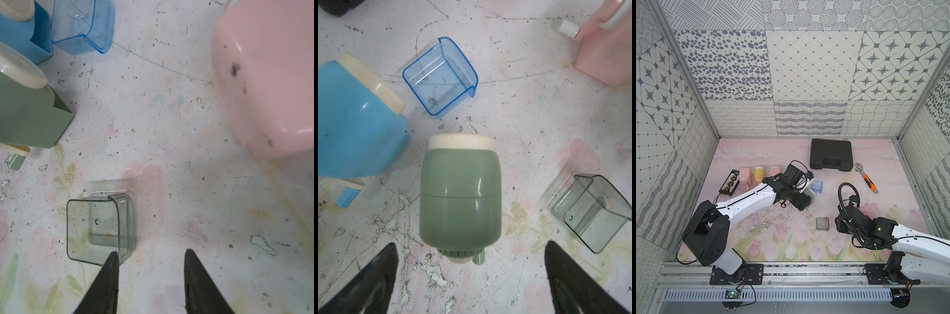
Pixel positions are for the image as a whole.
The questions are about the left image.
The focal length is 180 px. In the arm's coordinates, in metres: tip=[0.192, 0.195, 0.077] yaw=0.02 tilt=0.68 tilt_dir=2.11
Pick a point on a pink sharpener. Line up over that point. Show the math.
Pink sharpener: at (307, 75)
Going straight down, the gripper lands at: (178, 230)
Gap right in the picture ≈ 0.067 m
Gap up in the picture ≈ 0.075 m
Picture right, in the arm's axes = (cos(yaw), sin(yaw)) = (cos(0.02), sin(0.02)) = (1.000, 0.020)
Picture up, in the arm's axes = (-sin(yaw), cos(yaw)) = (-0.020, 1.000)
Move = gap right × picture right + gap up × picture up = 0.067 × (1.000, 0.020) + 0.075 × (-0.020, 1.000) = (0.066, 0.076) m
Goal = tip + move = (0.192, 0.195) + (0.066, 0.076) = (0.258, 0.271) m
Length of the move = √(0.066² + 0.076²) = 0.101 m
Lined up to begin with (within 0.02 m)? 0.101 ≥ 0.02, so no
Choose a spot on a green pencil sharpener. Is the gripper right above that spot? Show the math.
Green pencil sharpener: at (2, 109)
Going straight down, the gripper lands at: (178, 230)
Gap right in the picture ≈ -0.125 m
Gap up in the picture ≈ 0.091 m
Picture right, in the arm's axes = (cos(yaw), sin(yaw)) = (cos(0.02), sin(0.02)) = (1.000, 0.020)
Picture up, in the arm's axes = (-sin(yaw), cos(yaw)) = (-0.020, 1.000)
Move = gap right × picture right + gap up × picture up = -0.125 × (1.000, 0.020) + 0.091 × (-0.020, 1.000) = (-0.127, 0.088) m
Goal = tip + move = (0.192, 0.195) + (-0.127, 0.088) = (0.065, 0.283) m
Length of the move = √((-0.127)² + 0.088²) = 0.155 m
Lined up (within 0.02 m)? 0.155 ≥ 0.02, so no
